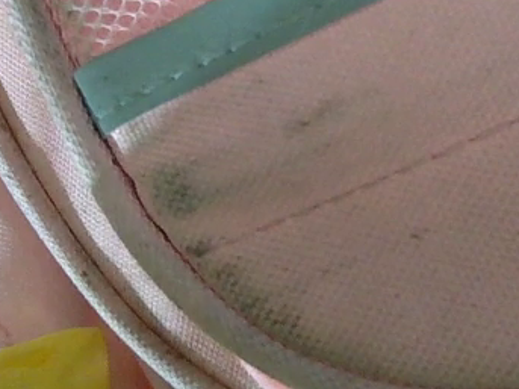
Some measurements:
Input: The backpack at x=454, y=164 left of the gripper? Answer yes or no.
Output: No.
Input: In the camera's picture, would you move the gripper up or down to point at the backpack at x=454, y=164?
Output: up
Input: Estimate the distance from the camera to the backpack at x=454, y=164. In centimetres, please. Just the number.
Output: 7.2
